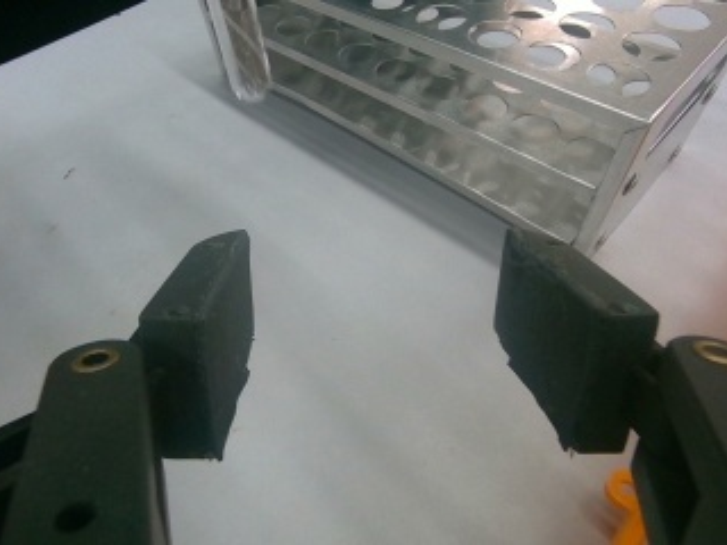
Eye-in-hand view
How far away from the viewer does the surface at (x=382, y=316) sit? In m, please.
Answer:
0.198 meters
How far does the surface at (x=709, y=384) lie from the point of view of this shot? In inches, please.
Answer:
2.6 inches
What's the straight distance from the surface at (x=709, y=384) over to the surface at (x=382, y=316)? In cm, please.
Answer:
13.8 centimeters
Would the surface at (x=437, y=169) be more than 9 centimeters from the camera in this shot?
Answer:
yep
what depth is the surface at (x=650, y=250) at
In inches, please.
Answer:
8.3 inches
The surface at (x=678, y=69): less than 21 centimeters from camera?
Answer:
yep
